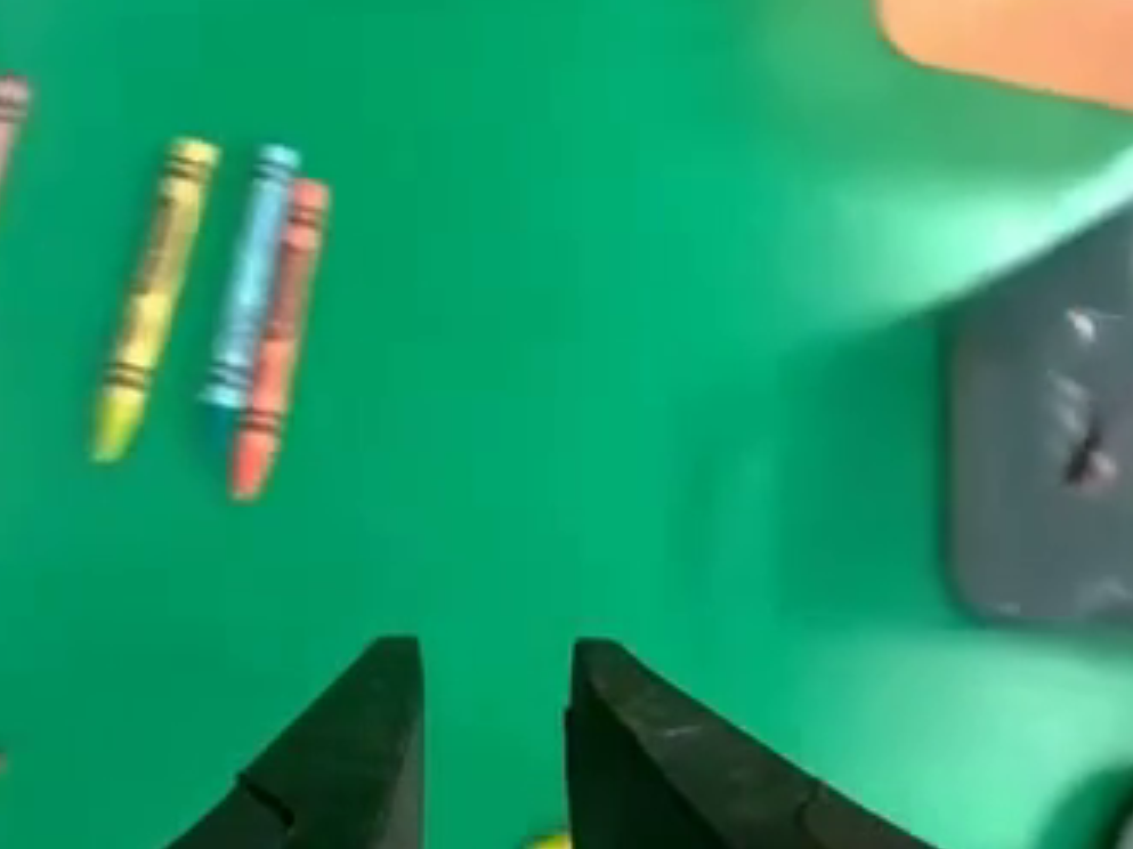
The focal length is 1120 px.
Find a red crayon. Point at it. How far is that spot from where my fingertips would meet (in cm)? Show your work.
Where the fingertips would meet: pixel (520, 701), depth ≈ 10.9 cm
Red crayon: pixel (306, 196), depth ≈ 31.2 cm
Forward = object depth − fingertip depth = 31.2 − 10.9 = 20.3 cm
Right of the fingertips ≈ -4.0 cm
Down from the fingertips ≈ -10.7 cm
Total distance = √(forward² + right² + down²) = √(20.3² + (-4.0)² + (-10.7)²) = 23.3 cm
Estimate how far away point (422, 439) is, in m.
0.320
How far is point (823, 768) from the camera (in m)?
0.352
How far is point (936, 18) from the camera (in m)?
0.382
